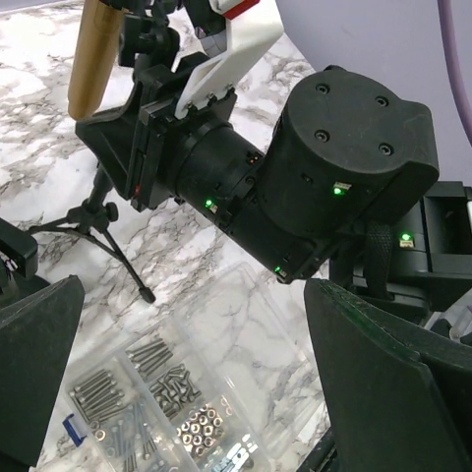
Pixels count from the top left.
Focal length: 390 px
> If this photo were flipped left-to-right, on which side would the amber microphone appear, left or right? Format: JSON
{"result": "right"}
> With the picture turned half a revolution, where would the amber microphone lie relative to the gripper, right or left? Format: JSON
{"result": "right"}
